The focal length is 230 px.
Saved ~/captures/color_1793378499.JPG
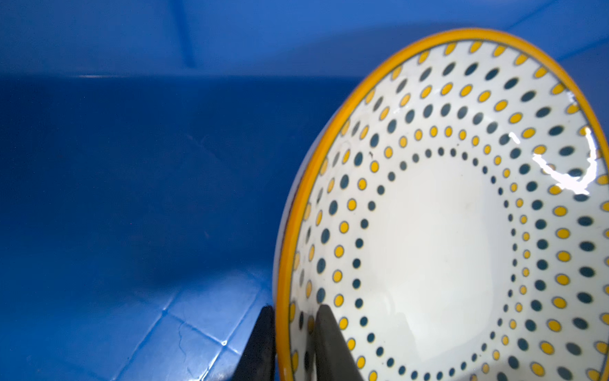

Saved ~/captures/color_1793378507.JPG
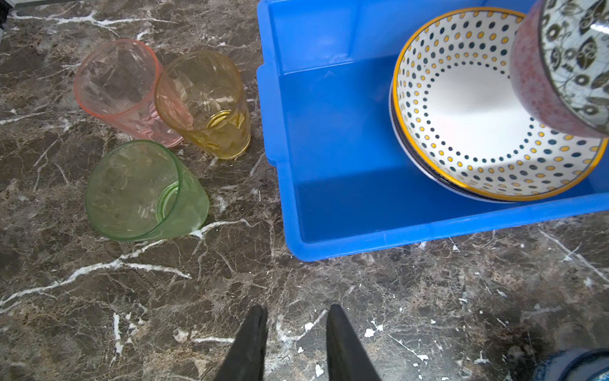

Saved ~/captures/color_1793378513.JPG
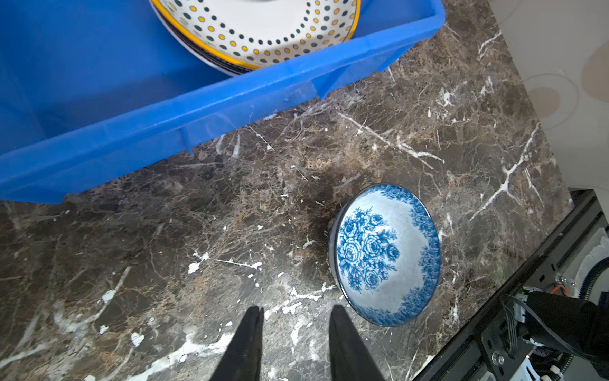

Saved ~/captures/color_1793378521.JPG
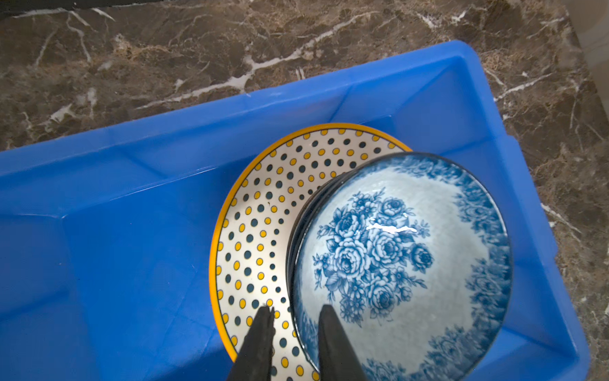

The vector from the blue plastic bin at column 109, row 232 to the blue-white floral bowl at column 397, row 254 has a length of 9.2 in.
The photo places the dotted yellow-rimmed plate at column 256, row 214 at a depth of 7.4 in.
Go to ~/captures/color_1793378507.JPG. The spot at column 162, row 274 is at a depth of 10.3 in.
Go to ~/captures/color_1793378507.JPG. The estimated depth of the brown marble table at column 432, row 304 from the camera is 10.1 in.
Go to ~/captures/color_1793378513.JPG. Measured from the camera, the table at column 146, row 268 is 7.5 in away.
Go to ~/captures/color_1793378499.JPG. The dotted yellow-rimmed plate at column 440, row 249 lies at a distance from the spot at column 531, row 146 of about 3.1 in.
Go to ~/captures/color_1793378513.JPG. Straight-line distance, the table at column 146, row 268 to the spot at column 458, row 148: 16.2 in.
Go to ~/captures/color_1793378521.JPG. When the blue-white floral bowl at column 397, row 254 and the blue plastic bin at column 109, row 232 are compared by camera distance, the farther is the blue plastic bin.
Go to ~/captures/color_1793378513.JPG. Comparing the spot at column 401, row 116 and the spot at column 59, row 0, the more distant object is the spot at column 401, row 116.
